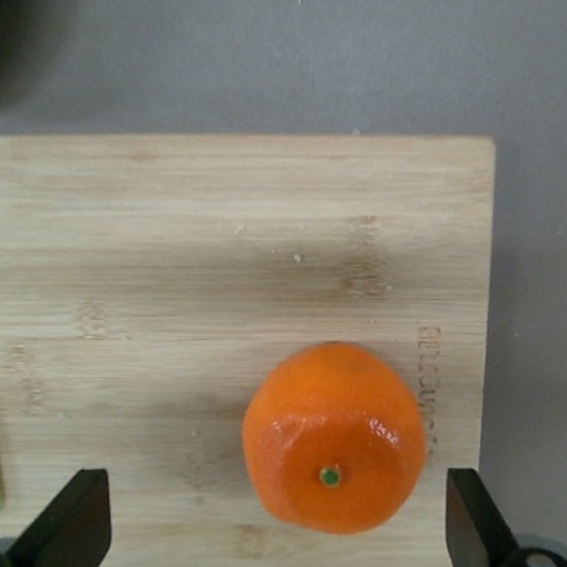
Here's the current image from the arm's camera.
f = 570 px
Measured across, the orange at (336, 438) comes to 7.2 centimeters.
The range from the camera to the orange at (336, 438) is 20.7 centimeters.
